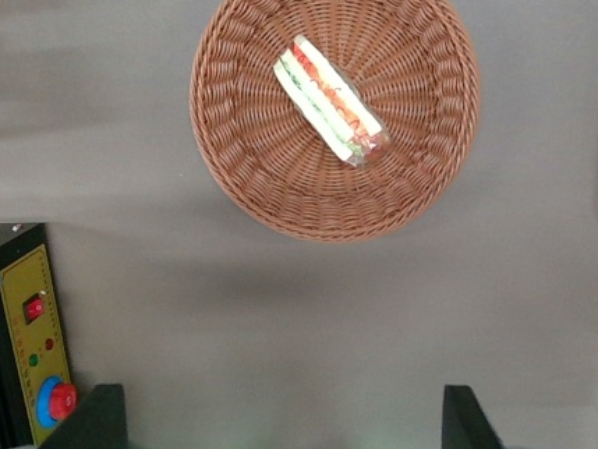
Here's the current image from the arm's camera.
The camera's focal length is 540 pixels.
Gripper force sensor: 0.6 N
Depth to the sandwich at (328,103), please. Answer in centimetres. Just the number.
50.6
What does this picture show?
A wrapped sandwich lies in a round woven basket on a grey surface, with a yellow and black control panel at the left and dark gripper tips along the bottom edge.
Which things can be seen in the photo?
Basket, wrapped sandwich, control panel, gripper tips, grey surface
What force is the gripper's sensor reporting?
The gripper force sensor reads 0.6 N.
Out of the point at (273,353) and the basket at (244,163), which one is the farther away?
point at (273,353)
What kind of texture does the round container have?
A woven, wicker-like texture
